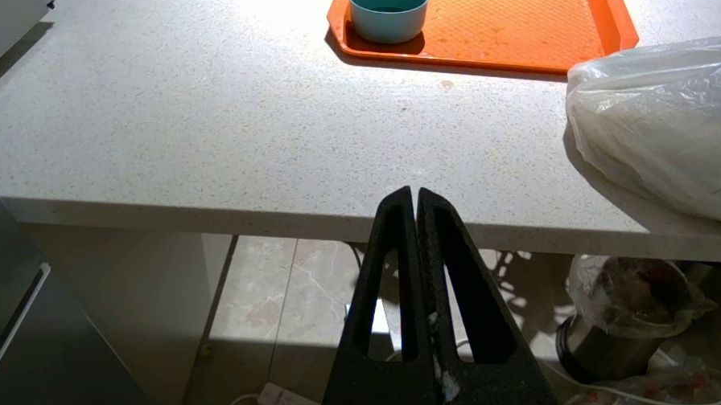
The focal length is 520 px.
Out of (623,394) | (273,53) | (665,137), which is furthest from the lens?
(623,394)

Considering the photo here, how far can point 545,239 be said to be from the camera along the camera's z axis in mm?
492

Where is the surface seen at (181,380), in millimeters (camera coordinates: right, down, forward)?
(-404, 401, 1166)

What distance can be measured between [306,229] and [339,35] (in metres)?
0.323

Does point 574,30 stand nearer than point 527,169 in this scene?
No

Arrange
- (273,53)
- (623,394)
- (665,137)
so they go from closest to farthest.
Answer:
(665,137) < (273,53) < (623,394)

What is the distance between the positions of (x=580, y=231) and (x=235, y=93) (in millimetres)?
405

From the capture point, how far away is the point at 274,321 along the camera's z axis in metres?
1.369

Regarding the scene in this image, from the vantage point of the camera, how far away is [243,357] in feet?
4.244

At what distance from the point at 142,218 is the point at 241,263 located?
1.003 m

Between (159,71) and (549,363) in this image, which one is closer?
(159,71)

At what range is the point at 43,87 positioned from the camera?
0.620m

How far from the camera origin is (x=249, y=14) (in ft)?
2.419

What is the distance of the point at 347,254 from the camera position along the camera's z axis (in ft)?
4.967

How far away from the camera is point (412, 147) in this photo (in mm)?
564

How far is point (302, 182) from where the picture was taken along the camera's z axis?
0.532 meters

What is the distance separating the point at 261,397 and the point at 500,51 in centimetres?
92.2

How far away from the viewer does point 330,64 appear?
2.165 ft

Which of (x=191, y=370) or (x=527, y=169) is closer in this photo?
(x=527, y=169)

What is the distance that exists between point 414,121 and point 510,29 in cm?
28.2

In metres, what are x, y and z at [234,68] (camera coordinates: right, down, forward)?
(-0.155, -0.164, 0.651)

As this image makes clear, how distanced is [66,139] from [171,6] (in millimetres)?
288

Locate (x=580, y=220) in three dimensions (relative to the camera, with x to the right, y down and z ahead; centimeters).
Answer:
(20.6, 1.7, 49.0)
